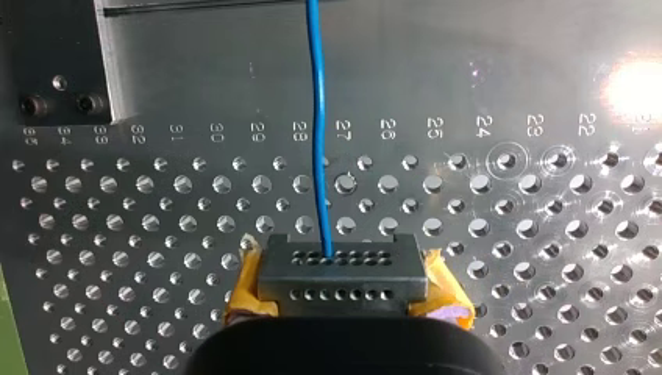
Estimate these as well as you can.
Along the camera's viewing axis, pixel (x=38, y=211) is 9.8 in out.
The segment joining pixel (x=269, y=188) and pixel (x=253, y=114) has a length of 1.4 in.
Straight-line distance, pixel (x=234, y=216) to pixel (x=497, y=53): 5.4 in.
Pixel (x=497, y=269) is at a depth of 8.4 in.
